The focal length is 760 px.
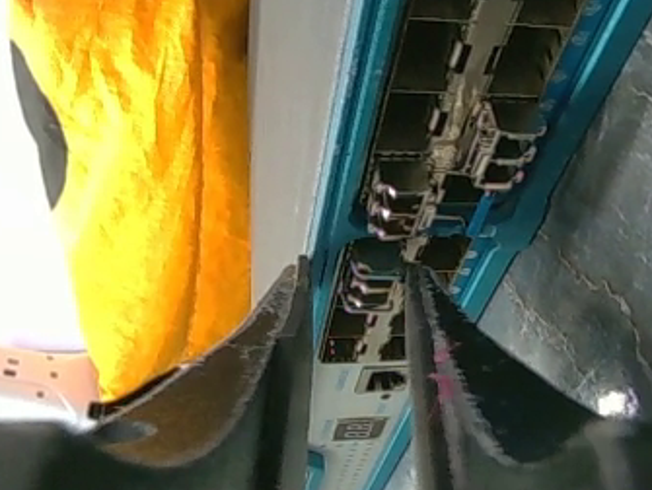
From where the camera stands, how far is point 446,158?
12.5 centimetres

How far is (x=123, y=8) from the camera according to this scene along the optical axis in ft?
1.384

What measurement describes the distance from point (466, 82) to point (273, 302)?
4.6 centimetres

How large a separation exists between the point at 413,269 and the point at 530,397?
58mm

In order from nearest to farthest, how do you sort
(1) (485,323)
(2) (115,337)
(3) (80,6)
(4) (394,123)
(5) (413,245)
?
(4) (394,123)
(5) (413,245)
(1) (485,323)
(3) (80,6)
(2) (115,337)

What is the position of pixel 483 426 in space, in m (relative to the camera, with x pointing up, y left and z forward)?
(-0.018, -0.015, 0.075)

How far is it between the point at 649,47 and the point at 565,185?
33mm

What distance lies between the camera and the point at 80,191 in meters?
0.472

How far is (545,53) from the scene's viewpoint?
0.113 meters

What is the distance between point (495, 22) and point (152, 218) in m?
0.388

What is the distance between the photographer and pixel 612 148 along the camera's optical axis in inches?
4.58

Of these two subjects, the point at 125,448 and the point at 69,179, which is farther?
the point at 69,179

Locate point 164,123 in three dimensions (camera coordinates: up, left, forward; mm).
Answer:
(70, 92, 440)

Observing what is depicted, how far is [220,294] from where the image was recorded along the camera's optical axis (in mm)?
526

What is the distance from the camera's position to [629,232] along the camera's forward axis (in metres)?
0.112

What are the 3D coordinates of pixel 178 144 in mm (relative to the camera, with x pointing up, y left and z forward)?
(59, 86, 447)

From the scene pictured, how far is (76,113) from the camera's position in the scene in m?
0.445

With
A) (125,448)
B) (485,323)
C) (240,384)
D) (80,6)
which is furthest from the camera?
(80,6)

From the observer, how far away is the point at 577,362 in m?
0.131

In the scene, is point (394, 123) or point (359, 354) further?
point (359, 354)

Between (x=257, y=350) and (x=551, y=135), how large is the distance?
6.1 centimetres

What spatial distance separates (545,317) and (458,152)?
0.130 ft

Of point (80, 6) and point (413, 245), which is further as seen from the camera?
point (80, 6)
